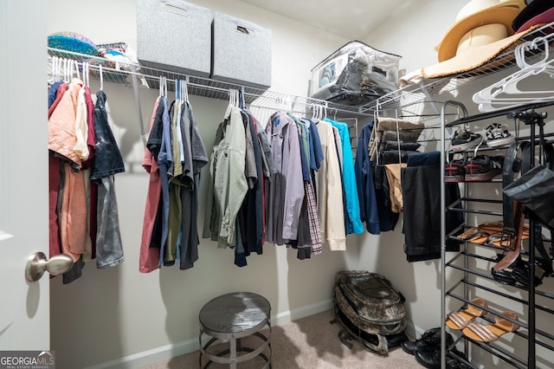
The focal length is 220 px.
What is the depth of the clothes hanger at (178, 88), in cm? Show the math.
Endpoints: (178, 79), (178, 100)
Actual size ≈ 11.4 cm
Size in the image = 100 - 79 = 21 px
Depth = focal length * actual size / size in the image = 220 * 11.4 / 21 = 119.4 cm
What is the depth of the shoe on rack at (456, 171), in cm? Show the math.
Endpoints: (455, 160), (455, 182)
Actual size ≈ 11.8 cm
Size in the image = 182 - 160 = 22 px
Depth = focal length * actual size / size in the image = 220 * 11.8 / 22 = 118.0 cm
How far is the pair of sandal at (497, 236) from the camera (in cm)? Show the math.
Endpoints: (464, 230), (527, 238)
Actual size ≈ 32.6 cm
Size in the image = sqrt((527 - 464)^2 + (238 - 230)^2) = 64 px
Depth = focal length * actual size / size in the image = 220 * 32.6 / 64 = 112.1 cm
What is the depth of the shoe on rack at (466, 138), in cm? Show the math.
Endpoints: (450, 140), (482, 139)
Actual size ≈ 17.1 cm
Size in the image = sqrt((482 - 450)^2 + (140 - 139)^2) = 32 px
Depth = focal length * actual size / size in the image = 220 * 17.1 / 32 = 117.6 cm
